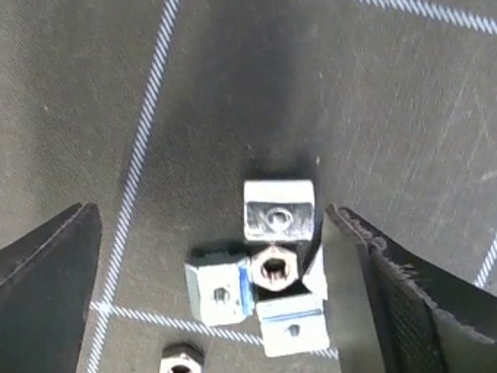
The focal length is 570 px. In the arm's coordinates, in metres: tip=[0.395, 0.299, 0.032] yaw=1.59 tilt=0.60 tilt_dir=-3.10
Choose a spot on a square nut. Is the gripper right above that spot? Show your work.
Square nut: at (277, 205)
Spot straight below the gripper: (209, 199)
Gap right in the image ≈ 0.020 m
Gap up in the image ≈ -0.001 m
Image right, in the arm's axes = (cos(yaw), sin(yaw)) = (cos(1.59), sin(1.59)) = (-0.019, 1.000)
Image up, in the arm's axes = (-sin(yaw), cos(yaw)) = (-1.000, -0.019)
Move = gap right × image right + gap up × image up = 0.020 × (-0.019, 1.000) + (-0.001) × (-1.000, -0.019) = (0.001, 0.020) m
Target = tip + move = (0.395, 0.299) + (0.001, 0.020) = (0.396, 0.319) m
Length of the move = √(0.001² + 0.020²) = 0.02002 m
Lined up (within 0.02 m)? 0.02002 ≥ 0.02, so no
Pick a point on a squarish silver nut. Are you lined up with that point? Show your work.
Squarish silver nut: at (181, 363)
Spot straight below the gripper: (209, 199)
Gap right in the image ≈ -0.008 m
Gap up in the image ≈ -0.053 m
Image right, in the arm's axes = (cos(yaw), sin(yaw)) = (cos(1.59), sin(1.59)) = (-0.019, 1.000)
Image up, in the arm's axes = (-sin(yaw), cos(yaw)) = (-1.000, -0.019)
Move = gap right × image right + gap up × image up = -0.008 × (-0.019, 1.000) + (-0.053) × (-1.000, -0.019) = (0.053, -0.007) m
Target = tip + move = (0.395, 0.299) + (0.053, -0.007) = (0.448, 0.292) m
Length of the move = √(0.053² + (-0.007)²) = 0.053 m
Lined up (within 0.02 m)? 0.053 ≥ 0.02, so no
